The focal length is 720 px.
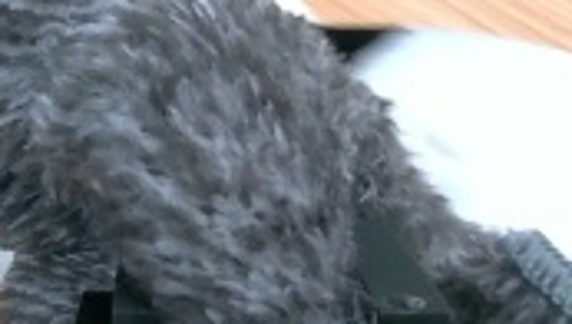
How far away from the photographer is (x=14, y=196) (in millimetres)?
91

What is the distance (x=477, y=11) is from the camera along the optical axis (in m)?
0.36

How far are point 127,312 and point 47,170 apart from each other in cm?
2.1

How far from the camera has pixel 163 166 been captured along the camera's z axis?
3.05 inches

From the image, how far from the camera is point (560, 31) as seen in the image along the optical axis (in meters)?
0.36

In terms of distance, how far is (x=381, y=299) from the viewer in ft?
0.26

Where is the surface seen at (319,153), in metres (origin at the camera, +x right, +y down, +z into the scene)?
(0.003, -0.001, 0.085)

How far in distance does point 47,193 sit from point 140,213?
0.063 feet

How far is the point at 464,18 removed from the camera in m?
0.36

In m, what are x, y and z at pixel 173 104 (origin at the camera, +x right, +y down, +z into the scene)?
(-0.013, -0.006, 0.080)

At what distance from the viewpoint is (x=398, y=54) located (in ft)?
1.09

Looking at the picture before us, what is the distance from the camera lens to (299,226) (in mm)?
79

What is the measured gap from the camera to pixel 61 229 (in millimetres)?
92

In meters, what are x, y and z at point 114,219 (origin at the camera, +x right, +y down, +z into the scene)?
(-0.019, 0.006, 0.078)

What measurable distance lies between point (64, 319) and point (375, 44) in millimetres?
266

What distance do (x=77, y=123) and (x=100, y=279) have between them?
24mm
